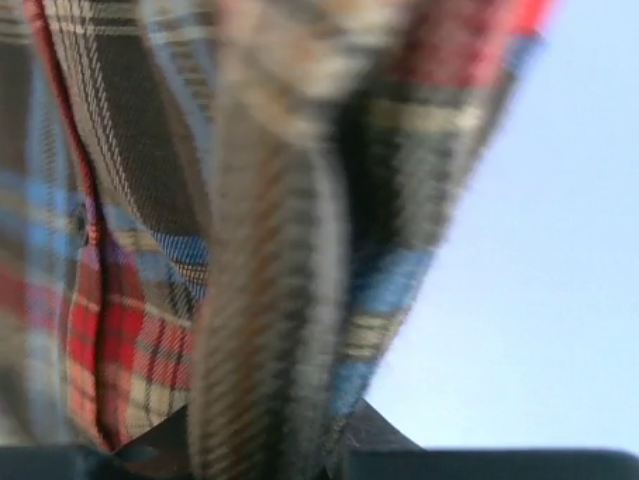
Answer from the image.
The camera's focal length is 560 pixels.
Would point (x=524, y=204) be farther from the viewpoint than point (x=625, y=62)? Answer yes or no.
Answer: yes
depth check: point (x=576, y=182) vs point (x=486, y=307), which is farther
Answer: point (x=486, y=307)
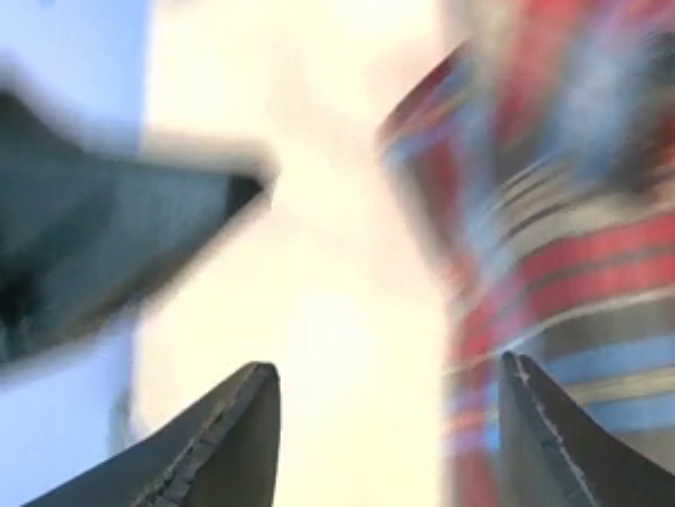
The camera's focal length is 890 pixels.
Would point (x=142, y=77) be farther from the viewpoint than point (x=662, y=250)? Answer yes or no.
Answer: yes
depth check: point (x=167, y=319) vs point (x=521, y=149), which is farther
Answer: point (x=167, y=319)
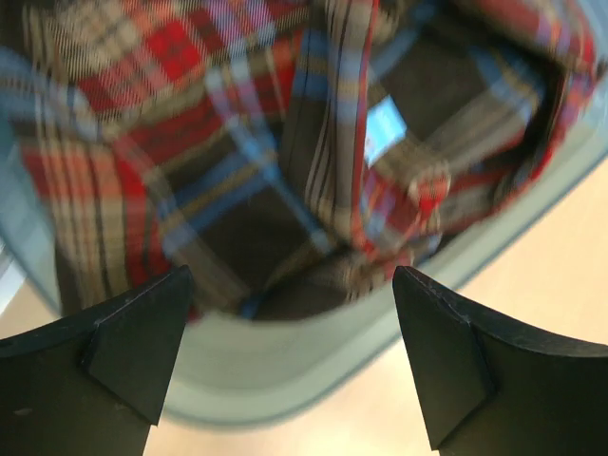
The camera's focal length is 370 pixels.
Would the basket at (x=285, y=370) be farther from the viewpoint than the shirts at (x=237, y=142)? Answer yes or no.
Answer: yes
depth check: point (x=483, y=378) vs point (x=102, y=293), which is farther
Answer: point (x=102, y=293)
